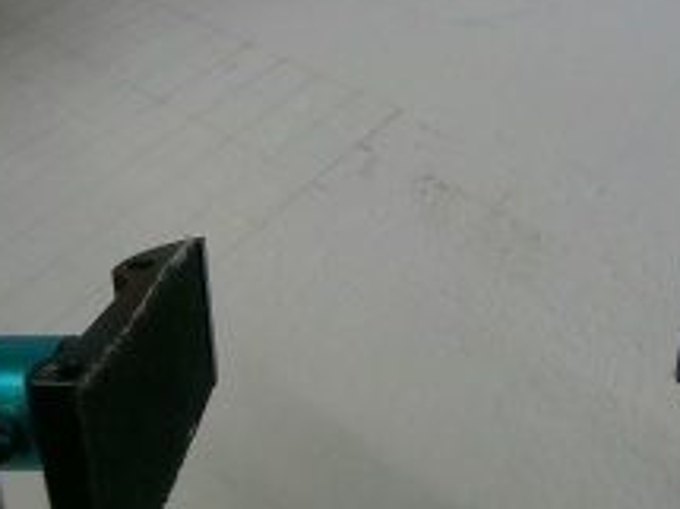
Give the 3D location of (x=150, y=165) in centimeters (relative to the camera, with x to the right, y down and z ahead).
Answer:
(-6.4, -3.0, 23.8)

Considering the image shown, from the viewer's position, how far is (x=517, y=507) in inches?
5.91

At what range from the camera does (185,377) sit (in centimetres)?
9.2

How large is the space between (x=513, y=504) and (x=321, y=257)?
0.09 metres

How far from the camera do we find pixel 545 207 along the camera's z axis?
0.693 feet

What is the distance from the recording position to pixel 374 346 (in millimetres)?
181

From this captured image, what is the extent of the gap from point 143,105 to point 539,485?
194 millimetres

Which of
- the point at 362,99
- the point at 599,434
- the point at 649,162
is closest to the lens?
the point at 599,434

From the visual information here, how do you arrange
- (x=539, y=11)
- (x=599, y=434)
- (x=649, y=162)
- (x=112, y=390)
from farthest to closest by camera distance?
(x=539, y=11) → (x=649, y=162) → (x=599, y=434) → (x=112, y=390)

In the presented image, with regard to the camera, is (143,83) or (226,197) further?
(143,83)

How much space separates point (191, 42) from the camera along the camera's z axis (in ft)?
0.95

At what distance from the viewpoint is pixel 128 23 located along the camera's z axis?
305mm

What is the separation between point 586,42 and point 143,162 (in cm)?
17.7

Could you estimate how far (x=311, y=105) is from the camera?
25.4cm

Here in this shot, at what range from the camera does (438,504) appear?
152 millimetres

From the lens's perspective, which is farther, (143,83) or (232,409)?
(143,83)

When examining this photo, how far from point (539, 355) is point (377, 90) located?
126 millimetres

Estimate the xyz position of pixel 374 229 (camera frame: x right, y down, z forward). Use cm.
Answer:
(1.1, -0.8, 21.0)

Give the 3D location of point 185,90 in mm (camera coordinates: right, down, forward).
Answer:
(-59, -63, 267)

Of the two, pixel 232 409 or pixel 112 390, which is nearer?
pixel 112 390

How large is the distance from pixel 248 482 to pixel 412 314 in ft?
0.20

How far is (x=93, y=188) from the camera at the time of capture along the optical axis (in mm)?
232

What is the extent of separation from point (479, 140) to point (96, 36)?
0.17 meters
